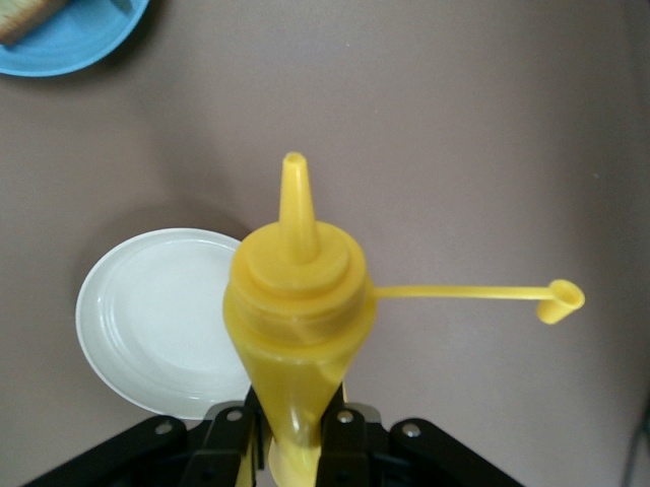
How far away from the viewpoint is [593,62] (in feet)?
1.057

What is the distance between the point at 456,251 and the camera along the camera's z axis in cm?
37.5

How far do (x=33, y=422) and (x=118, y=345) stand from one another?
0.478 feet

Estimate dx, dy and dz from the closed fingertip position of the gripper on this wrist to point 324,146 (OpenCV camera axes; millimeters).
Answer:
(8, -142, 165)

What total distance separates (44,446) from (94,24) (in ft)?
1.383

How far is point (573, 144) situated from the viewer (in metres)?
0.346

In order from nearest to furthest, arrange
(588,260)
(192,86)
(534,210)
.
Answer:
(192,86), (534,210), (588,260)

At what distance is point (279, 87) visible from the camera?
1.014ft

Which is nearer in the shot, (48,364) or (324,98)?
(324,98)

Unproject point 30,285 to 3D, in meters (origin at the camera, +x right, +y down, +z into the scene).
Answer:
(-0.266, 0.036, 0.349)

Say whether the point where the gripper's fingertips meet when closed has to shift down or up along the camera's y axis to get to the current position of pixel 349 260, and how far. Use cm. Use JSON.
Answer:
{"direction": "up", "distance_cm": 5.6}

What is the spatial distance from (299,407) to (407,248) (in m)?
0.274

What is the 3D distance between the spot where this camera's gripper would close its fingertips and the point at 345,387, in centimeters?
27.6

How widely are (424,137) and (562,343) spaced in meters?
0.282

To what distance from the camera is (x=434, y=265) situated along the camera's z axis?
379mm

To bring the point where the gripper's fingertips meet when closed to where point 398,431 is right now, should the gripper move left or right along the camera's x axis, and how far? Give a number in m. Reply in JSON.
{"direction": "right", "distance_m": 0.031}

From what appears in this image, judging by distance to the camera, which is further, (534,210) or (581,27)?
(534,210)

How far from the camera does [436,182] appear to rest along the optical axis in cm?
34.8

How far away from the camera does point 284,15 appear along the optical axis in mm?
291

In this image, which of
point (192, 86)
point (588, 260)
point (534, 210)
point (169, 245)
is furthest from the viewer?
point (588, 260)

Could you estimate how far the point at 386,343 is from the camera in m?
0.407

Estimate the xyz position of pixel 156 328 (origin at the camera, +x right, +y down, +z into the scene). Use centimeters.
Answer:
(-16.1, 7.9, 37.0)

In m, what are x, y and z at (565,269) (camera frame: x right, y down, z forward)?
(0.239, 0.024, 0.393)

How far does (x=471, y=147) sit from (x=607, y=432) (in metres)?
0.416

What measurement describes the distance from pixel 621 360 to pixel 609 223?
178mm

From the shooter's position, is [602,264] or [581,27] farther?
[602,264]

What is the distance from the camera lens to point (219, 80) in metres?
0.304
